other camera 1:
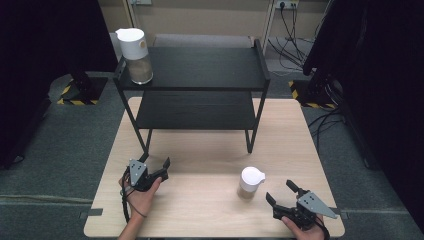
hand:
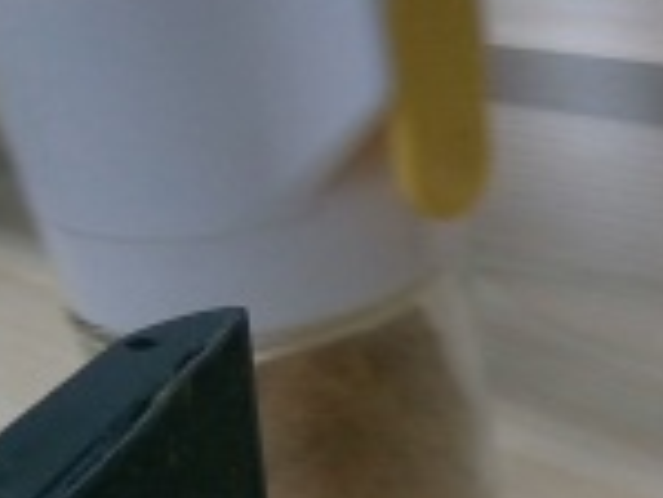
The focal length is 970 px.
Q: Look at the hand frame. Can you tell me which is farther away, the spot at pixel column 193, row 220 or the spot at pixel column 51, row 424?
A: The spot at pixel column 193, row 220.
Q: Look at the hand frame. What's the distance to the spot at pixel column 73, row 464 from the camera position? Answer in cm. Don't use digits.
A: Seven centimetres.
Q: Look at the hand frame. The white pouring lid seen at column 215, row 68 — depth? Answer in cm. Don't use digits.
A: Fifteen centimetres.
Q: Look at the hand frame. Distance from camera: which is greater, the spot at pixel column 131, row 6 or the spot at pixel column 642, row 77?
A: The spot at pixel column 642, row 77.
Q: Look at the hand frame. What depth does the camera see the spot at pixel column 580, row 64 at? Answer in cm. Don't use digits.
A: Fifty-six centimetres.
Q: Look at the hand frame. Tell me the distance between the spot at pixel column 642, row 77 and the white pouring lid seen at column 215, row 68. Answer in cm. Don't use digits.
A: Forty-three centimetres.
